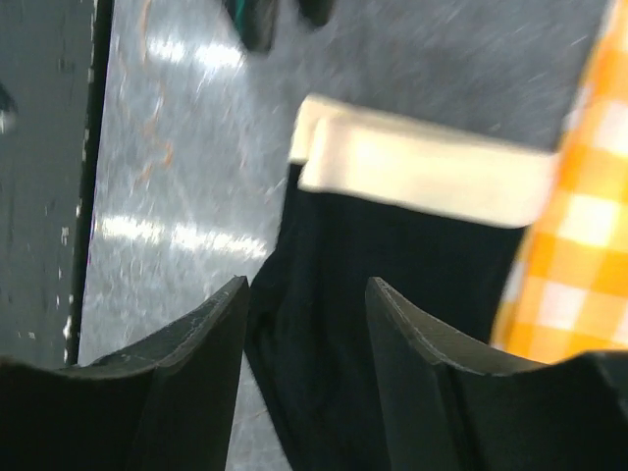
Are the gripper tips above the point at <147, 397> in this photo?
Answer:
yes
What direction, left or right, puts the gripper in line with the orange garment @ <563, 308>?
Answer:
right
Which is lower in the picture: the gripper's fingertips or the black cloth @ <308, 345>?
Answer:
the black cloth @ <308, 345>
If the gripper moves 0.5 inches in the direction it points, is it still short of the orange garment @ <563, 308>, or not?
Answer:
yes
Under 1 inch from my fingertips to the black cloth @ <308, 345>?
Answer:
no
